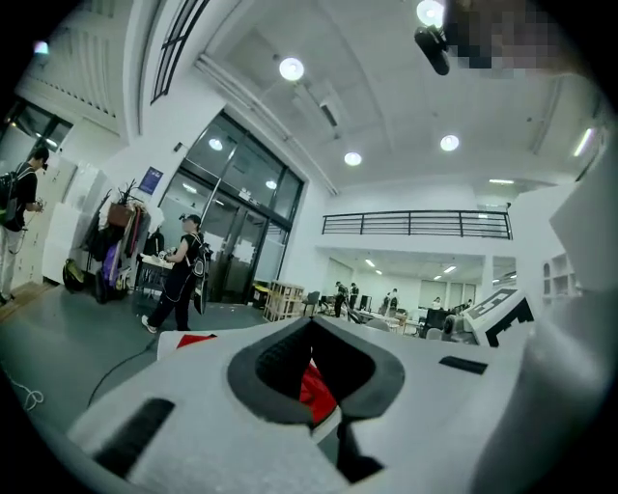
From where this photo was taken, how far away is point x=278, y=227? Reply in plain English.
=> From the viewpoint of this photo, point x=278, y=227 is 4.51 metres away.
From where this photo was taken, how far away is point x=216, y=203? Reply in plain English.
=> From the viewpoint of this photo, point x=216, y=203 is 2.91 metres away.
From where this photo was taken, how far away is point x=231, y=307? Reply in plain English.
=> From the viewpoint of this photo, point x=231, y=307 is 3.02 metres away.
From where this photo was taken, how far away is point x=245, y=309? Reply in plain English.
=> From the viewpoint of this photo, point x=245, y=309 is 3.22 metres away.
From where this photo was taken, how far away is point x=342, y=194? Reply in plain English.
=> From the viewpoint of this photo, point x=342, y=194 is 5.69 metres away.
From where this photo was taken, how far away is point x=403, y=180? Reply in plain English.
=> From the viewpoint of this photo, point x=403, y=180 is 4.36 metres away.
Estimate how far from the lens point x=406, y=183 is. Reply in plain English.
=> Seen from the camera, point x=406, y=183 lies at a depth of 4.27 metres.
